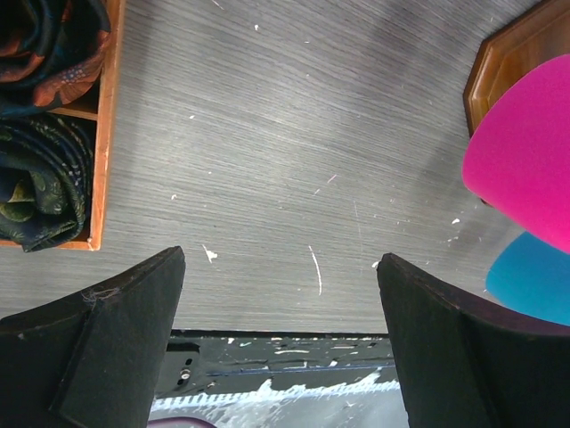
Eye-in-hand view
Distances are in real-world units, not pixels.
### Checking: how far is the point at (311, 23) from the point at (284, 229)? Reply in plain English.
The vector from the point at (311, 23) to the point at (284, 229) has a length of 17.1 centimeters.

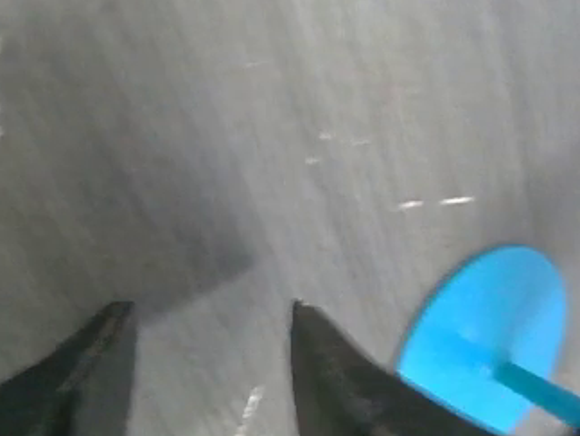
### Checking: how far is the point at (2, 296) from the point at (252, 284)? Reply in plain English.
The vector from the point at (2, 296) to the point at (252, 284) has a length of 5.8 centimeters.

